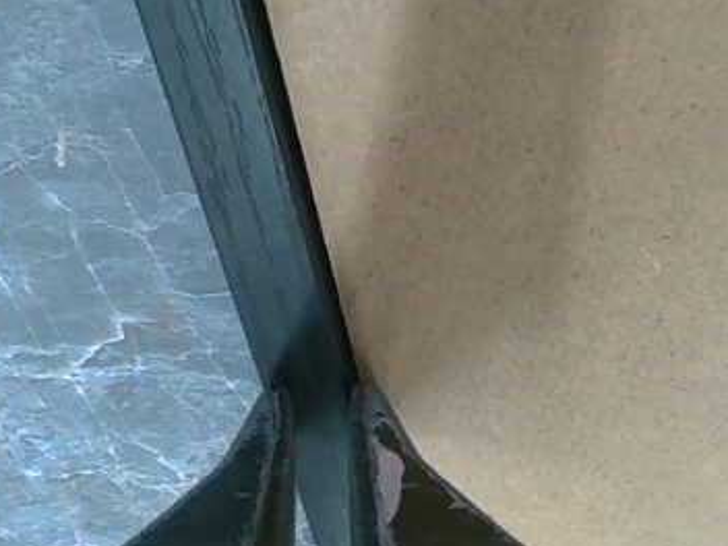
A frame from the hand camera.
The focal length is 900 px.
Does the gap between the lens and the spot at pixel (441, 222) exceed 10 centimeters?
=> Yes.
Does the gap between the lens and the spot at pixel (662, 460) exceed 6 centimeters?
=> Yes.
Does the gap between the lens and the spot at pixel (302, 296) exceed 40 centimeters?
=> No.
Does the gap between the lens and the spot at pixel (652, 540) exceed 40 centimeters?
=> No.
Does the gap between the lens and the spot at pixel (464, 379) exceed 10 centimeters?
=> Yes.
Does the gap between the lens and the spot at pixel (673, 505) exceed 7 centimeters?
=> Yes.
